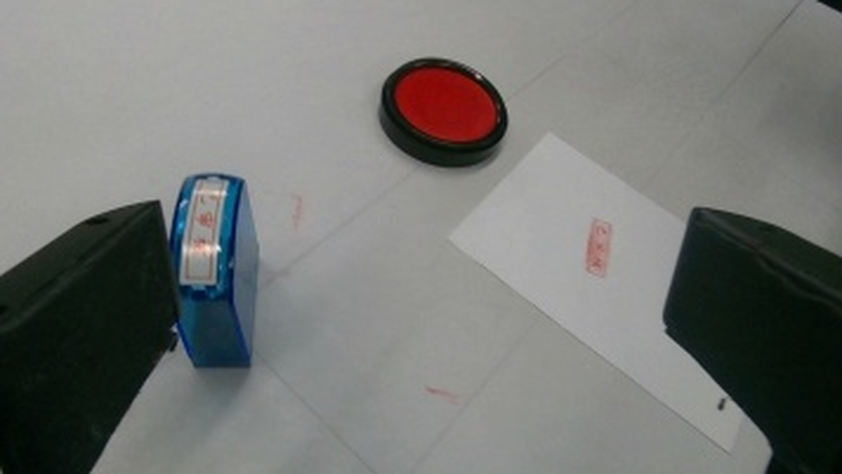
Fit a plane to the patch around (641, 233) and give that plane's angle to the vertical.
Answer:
90 degrees
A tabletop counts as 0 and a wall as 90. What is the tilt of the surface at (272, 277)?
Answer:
0 degrees
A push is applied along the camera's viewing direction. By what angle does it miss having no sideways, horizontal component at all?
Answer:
37 degrees
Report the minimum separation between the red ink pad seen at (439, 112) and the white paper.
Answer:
13 mm
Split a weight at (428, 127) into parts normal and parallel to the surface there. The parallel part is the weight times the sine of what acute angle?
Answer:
1 degree
